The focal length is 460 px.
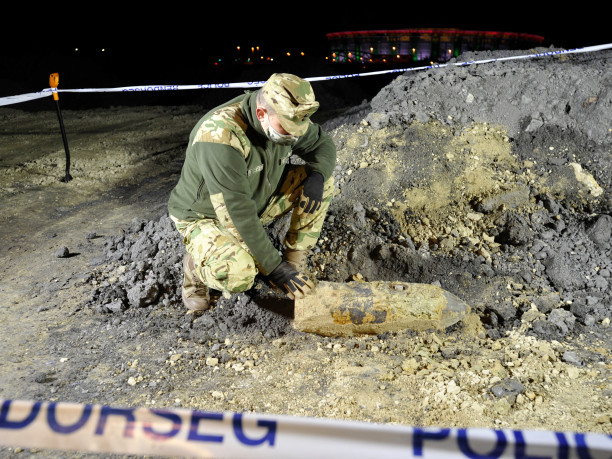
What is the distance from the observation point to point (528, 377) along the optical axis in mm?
2466

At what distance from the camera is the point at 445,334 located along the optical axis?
9.32ft

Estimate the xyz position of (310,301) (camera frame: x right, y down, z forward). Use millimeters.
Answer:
(27, 422, 2713)

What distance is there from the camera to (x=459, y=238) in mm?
3772

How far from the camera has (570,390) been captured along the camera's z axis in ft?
7.79

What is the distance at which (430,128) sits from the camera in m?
5.00

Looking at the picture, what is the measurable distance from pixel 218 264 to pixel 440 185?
243 cm

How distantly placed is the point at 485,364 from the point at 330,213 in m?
1.86

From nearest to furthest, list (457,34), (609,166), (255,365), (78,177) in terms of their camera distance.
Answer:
(255,365), (609,166), (78,177), (457,34)

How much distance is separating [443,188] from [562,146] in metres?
1.40

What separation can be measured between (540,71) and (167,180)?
476 cm

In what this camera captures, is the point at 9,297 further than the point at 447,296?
Yes

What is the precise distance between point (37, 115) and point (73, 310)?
9.15 m

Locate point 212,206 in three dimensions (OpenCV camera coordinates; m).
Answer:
(-0.60, -0.15, 2.96)

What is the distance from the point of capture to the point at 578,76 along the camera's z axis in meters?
4.93

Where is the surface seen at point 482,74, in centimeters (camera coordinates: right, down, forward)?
(207, -182, 540)

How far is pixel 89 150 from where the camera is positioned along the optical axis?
299 inches

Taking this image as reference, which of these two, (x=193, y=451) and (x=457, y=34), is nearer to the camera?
(x=193, y=451)

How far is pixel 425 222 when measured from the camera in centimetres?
395

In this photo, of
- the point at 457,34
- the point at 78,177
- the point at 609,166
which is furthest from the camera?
the point at 457,34

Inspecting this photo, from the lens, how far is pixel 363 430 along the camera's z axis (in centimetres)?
129

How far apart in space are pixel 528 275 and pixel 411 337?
1.15m

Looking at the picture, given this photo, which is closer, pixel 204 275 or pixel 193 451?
pixel 193 451
